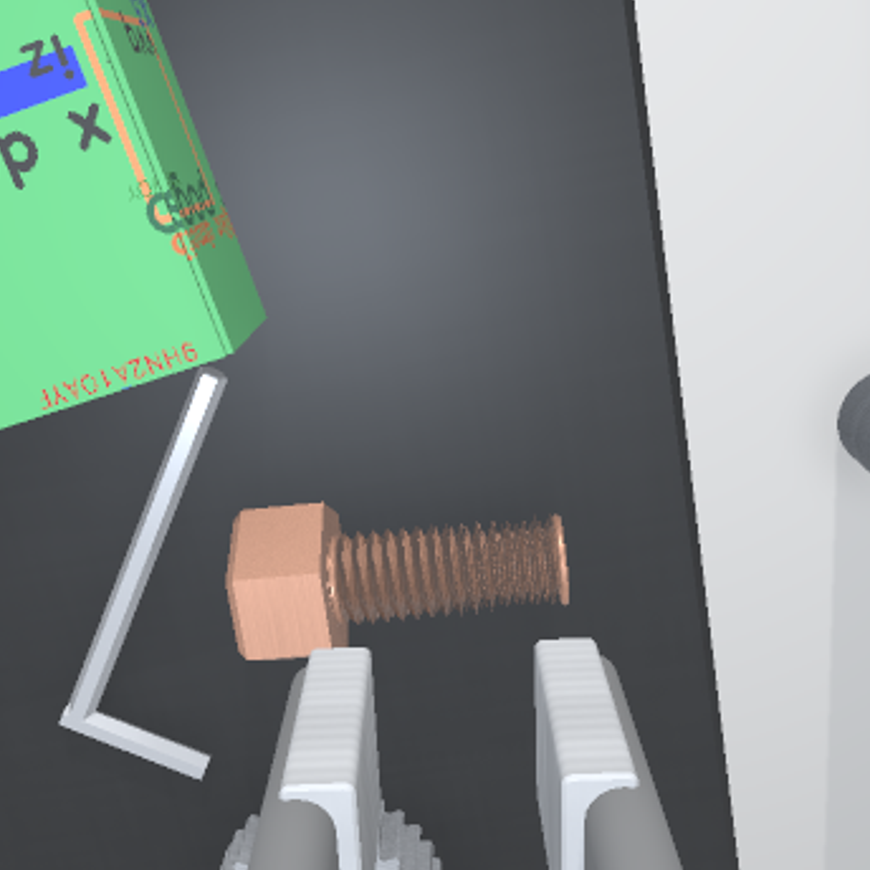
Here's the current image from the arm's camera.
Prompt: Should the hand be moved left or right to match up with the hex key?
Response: left

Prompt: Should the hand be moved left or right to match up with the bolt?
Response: left

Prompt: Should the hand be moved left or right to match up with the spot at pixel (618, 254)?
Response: right

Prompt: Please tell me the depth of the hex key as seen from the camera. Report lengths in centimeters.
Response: Close to 19 centimeters.

